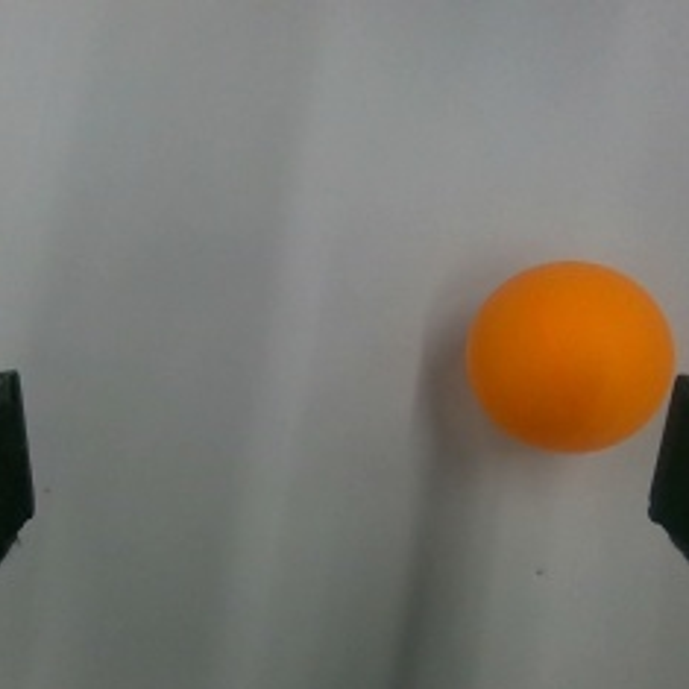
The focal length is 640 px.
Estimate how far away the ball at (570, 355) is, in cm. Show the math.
Physical span ≈ 3.9 cm
Opposite edges: (570, 262), (570, 452)
Span in the image = 452 − 262 = 190 px
Depth = focal length × physical span / span in the image = 640 × 3.9 / 190 = 13.1 cm
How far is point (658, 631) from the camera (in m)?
0.146
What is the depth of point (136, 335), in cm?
17.9
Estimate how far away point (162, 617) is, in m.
0.167
